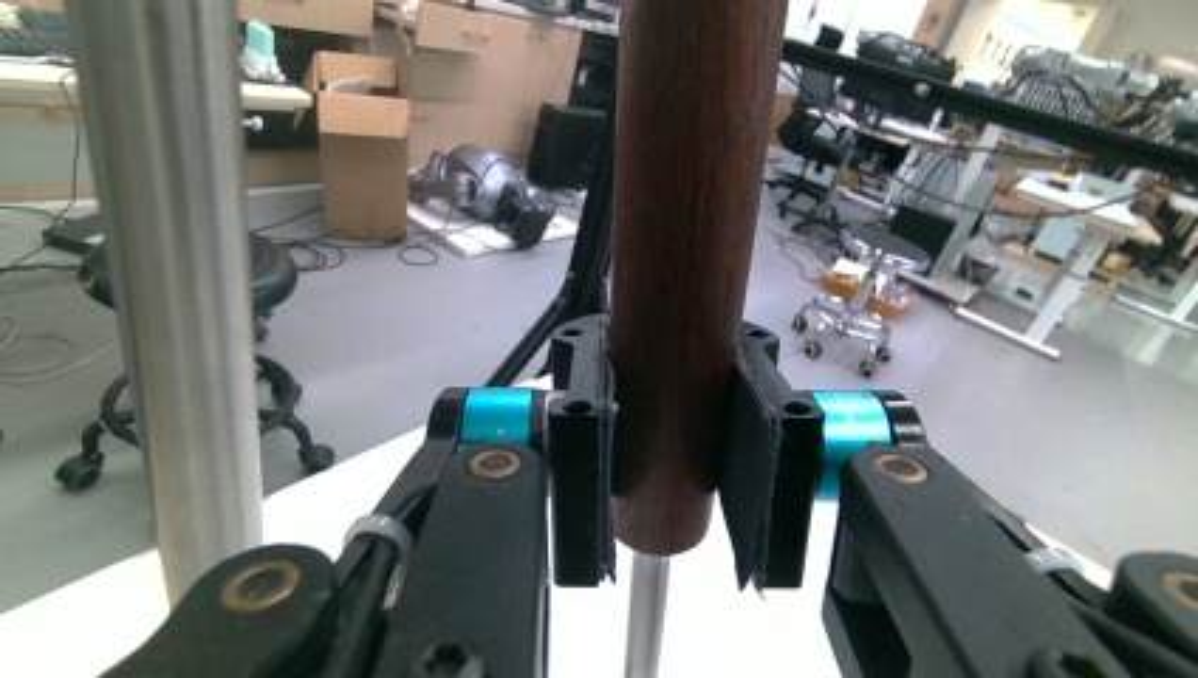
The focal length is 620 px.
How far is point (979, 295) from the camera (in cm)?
341.0
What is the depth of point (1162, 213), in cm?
419.2
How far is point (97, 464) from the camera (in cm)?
114.5
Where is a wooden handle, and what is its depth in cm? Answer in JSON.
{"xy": [702, 46], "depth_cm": 7.4}
